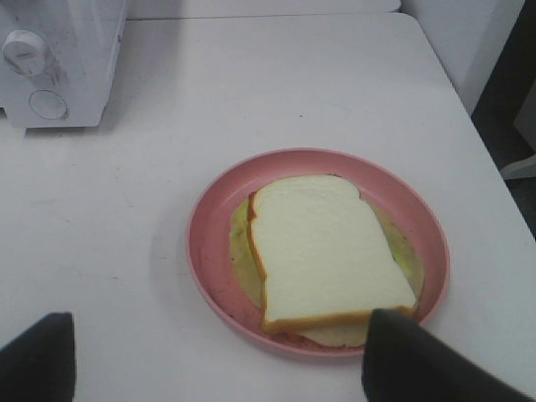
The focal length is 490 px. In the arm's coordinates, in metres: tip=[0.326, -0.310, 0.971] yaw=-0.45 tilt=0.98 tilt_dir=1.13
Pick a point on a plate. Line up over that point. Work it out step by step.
Plate: at (210, 257)
Going straight down, the gripper lands: below the image
Error right in the image ≈ -0.005 m
Error up in the image ≈ 0.174 m
Image right, in the arm's axes = (cos(yaw), sin(yaw)) = (cos(-0.45), sin(-0.45)) = (0.900, -0.435)
Image up, in the arm's axes = (-sin(yaw), cos(yaw)) = (0.435, 0.900)
Move = error right · image right + error up · image up = -0.005 · (0.900, -0.435) + 0.174 · (0.435, 0.900) = (0.071, 0.159) m
New position = tip + move = (0.326, -0.310) + (0.071, 0.159) = (0.397, -0.151) m
Length of the move = √(0.071² + 0.159²) = 0.174 m
Lined up to begin with (within 0.02 m)? 0.174 ≥ 0.02, so no
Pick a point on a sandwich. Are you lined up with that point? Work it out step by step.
Sandwich: at (327, 253)
Going straight down, the gripper lands: below the image
Error right in the image ≈ 0.083 m
Error up in the image ≈ 0.146 m
Image right, in the arm's axes = (cos(yaw), sin(yaw)) = (cos(-0.45), sin(-0.45)) = (0.900, -0.435)
Image up, in the arm's axes = (-sin(yaw), cos(yaw)) = (0.435, 0.900)
Move = error right · image right + error up · image up = 0.083 · (0.900, -0.435) + 0.146 · (0.435, 0.900) = (0.138, 0.095) m
New position = tip + move = (0.326, -0.310) + (0.138, 0.095) = (0.464, -0.215) m
Length of the move = √(0.138² + 0.095²) = 0.168 m
Lined up (within 0.02 m)? 0.168 ≥ 0.02, so no
